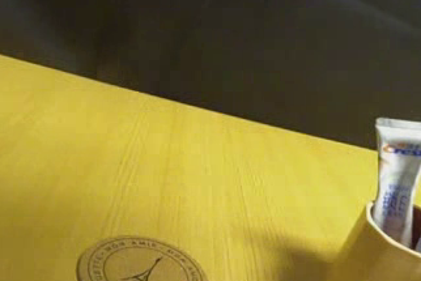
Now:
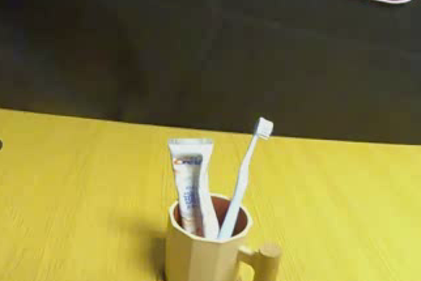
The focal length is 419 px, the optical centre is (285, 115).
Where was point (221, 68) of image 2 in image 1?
[227, 25]
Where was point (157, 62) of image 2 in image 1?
[151, 5]
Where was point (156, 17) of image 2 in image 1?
out of view
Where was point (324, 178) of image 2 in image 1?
[333, 176]
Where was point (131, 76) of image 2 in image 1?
[117, 20]
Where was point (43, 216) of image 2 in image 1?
out of view
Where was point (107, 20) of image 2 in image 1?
out of view
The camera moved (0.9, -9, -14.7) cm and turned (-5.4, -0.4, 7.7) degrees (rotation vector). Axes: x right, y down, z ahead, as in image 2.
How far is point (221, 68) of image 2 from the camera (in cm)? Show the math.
Same point in image 1: (227, 25)
Lens distortion: too large to triangulate
Estimated depth ~ 68.5 cm
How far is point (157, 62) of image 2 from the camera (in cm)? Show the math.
Same point in image 1: (151, 5)
Lens distortion: too large to triangulate
Estimated depth ~ 64.9 cm
